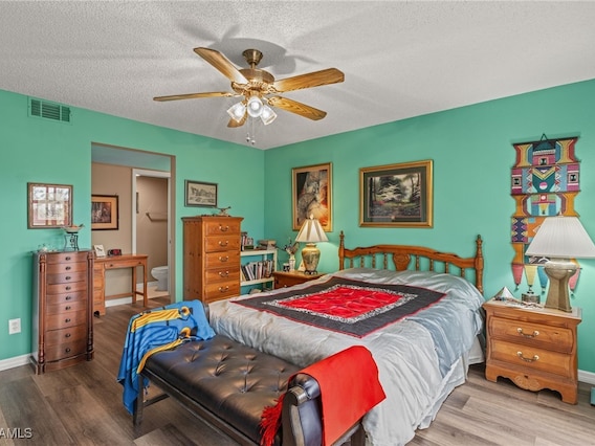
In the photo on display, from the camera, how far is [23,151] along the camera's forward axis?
9.83 feet

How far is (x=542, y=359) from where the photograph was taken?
8.08ft

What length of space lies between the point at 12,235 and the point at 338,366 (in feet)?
10.8

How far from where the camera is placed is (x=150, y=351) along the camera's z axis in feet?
6.48

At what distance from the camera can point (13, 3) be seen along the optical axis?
69.2 inches

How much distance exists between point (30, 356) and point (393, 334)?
11.0ft

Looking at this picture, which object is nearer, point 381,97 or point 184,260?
point 381,97

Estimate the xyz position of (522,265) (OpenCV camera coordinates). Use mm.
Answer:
(2075, 392, 2943)

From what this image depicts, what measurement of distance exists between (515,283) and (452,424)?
156 centimetres

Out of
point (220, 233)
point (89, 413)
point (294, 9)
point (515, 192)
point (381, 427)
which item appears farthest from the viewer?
point (220, 233)

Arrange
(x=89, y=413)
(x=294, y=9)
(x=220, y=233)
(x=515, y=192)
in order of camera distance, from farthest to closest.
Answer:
(x=220, y=233) > (x=515, y=192) > (x=89, y=413) > (x=294, y=9)

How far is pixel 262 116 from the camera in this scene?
2.21 metres

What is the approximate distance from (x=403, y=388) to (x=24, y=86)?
150 inches

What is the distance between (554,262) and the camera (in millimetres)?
2623

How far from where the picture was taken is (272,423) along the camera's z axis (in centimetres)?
128

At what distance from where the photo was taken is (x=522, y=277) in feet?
9.67

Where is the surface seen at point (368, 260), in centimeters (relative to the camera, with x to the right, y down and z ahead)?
(89, 47, 401)

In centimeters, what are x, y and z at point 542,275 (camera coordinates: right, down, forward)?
(218, 47, 284)

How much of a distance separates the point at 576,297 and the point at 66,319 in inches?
179

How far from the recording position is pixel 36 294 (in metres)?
2.90

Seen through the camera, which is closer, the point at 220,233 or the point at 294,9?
the point at 294,9

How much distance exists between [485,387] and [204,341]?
7.40 ft

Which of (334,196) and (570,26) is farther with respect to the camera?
(334,196)
